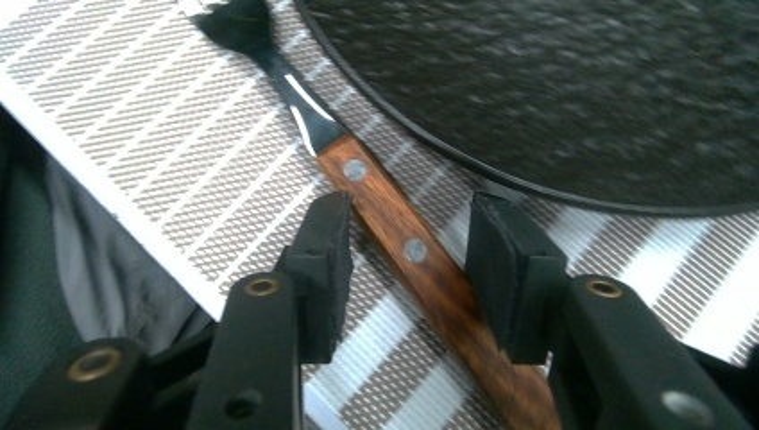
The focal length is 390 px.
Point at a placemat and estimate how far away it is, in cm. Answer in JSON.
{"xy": [135, 135], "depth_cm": 12.0}
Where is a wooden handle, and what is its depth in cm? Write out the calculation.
Location: (403, 239)
Endpoints: (419, 304), (462, 272)
Span in pixels = sqrt((462 - 419)^2 + (304 - 272)^2) = 54 px
Actual span ≈ 1.2 cm
Depth = focal length * actual span / span in pixels = 390 * 1.2 / 54 = 8.7 cm
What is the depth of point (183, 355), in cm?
6.5
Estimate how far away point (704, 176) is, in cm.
9.5
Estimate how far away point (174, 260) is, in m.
0.11
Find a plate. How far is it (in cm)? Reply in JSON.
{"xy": [557, 81], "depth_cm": 10.8}
